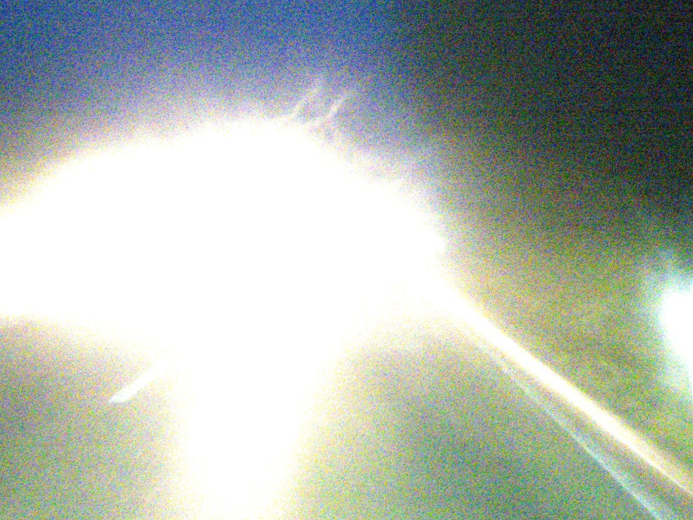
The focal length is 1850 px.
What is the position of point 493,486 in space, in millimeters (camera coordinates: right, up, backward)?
(836, -1286, -10570)

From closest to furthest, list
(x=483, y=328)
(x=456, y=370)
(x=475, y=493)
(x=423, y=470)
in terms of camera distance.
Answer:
(x=475, y=493), (x=423, y=470), (x=456, y=370), (x=483, y=328)

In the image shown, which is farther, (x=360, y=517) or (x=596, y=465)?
(x=596, y=465)

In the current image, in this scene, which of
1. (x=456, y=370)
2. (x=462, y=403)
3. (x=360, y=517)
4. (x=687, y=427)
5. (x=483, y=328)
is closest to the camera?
(x=360, y=517)

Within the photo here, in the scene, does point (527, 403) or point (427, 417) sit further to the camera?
point (527, 403)

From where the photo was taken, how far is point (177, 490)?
33.5ft

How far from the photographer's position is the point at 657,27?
37.6 meters

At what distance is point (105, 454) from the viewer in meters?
11.7

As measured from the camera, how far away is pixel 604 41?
145 ft

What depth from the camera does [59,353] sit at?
63.4ft

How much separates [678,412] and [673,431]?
0.92 meters

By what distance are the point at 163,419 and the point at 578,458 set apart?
325 cm

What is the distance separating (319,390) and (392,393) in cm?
71

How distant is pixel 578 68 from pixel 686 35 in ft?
55.4

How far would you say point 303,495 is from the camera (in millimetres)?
10000

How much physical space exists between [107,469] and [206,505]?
4.80ft

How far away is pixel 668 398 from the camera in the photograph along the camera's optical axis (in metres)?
13.1

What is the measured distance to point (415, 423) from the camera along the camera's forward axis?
533 inches

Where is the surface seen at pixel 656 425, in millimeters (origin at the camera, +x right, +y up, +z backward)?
(2173, -1151, -12968)

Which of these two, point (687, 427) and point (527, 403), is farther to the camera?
point (527, 403)

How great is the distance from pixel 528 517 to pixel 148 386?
23.7 ft

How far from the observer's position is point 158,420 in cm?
1349

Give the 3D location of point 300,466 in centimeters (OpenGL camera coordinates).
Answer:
(-27, -122, -1099)
